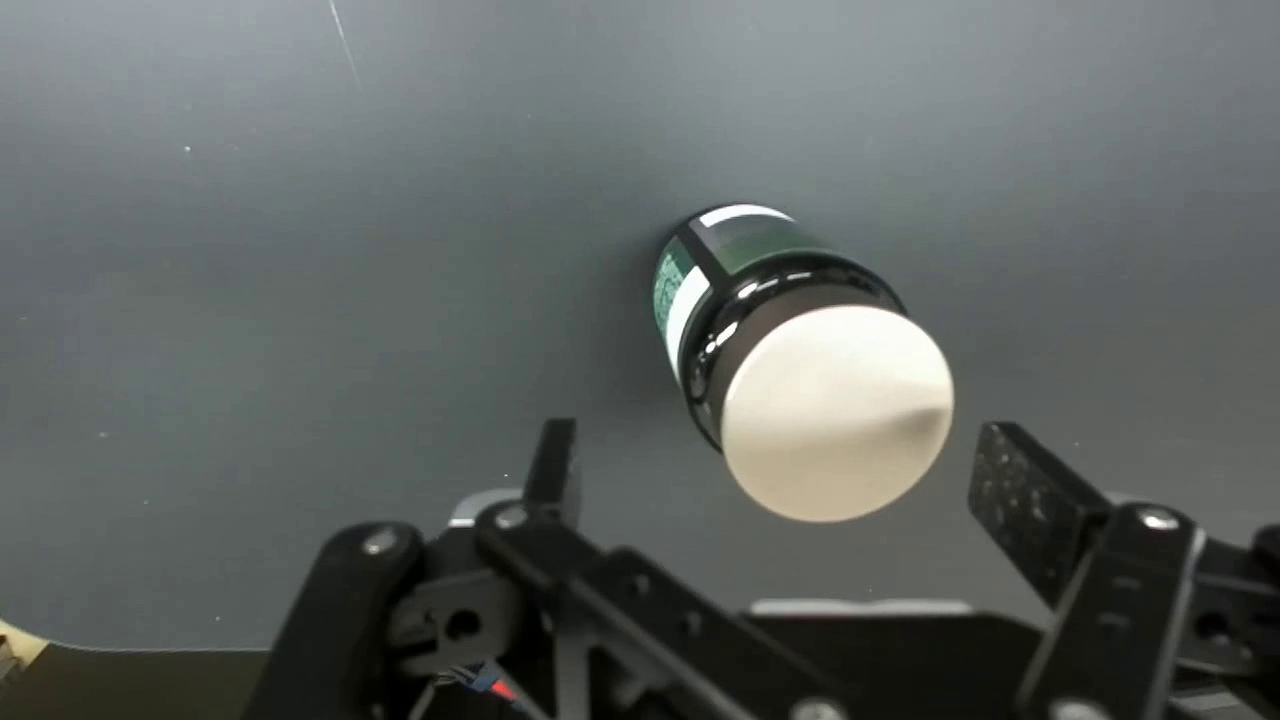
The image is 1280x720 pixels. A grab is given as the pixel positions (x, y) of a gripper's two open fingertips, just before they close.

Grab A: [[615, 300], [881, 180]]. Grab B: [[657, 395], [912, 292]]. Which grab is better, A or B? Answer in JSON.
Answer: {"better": "B", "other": "slips"}

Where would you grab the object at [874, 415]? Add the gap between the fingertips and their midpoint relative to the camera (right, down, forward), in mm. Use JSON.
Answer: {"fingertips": [[672, 453], [921, 279]], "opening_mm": 79, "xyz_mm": [39, 1, 193]}

